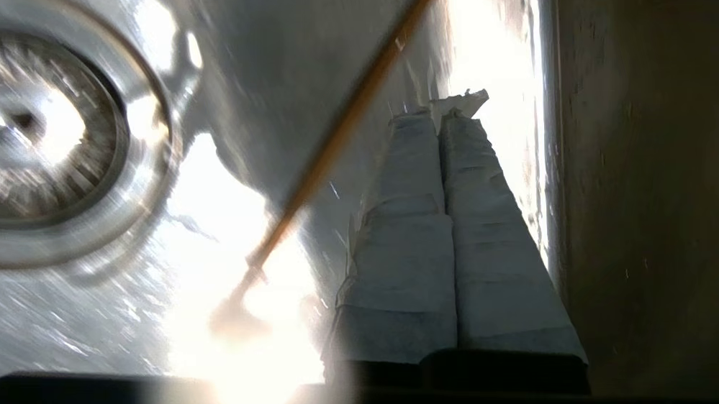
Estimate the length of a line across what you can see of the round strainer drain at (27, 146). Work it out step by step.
Actual span ≈ 8.2 cm
Edge pixels: (27, 35), (27, 226)
Apparent span = 226 - 35 = 191 px
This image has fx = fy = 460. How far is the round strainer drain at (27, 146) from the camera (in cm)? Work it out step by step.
Depth = focal length × actual span / apparent span = 460 × 8.2 / 191 = 19.7 cm
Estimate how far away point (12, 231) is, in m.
0.198
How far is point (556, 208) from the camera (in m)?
0.255
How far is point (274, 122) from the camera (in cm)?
21.7
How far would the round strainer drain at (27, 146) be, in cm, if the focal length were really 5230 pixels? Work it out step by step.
Depth = focal length × actual span / apparent span = 5230 × 8.2 / 191 = 224.5 cm
